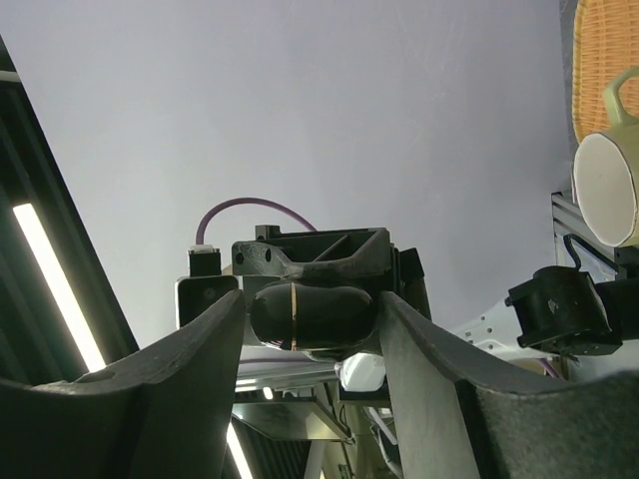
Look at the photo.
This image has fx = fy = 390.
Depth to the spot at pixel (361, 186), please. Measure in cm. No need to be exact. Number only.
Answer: 72
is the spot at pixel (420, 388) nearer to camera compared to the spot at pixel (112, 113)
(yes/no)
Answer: Yes
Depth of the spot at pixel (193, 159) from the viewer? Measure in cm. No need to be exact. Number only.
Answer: 74
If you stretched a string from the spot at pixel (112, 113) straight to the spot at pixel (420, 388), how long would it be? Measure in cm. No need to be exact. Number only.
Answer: 82
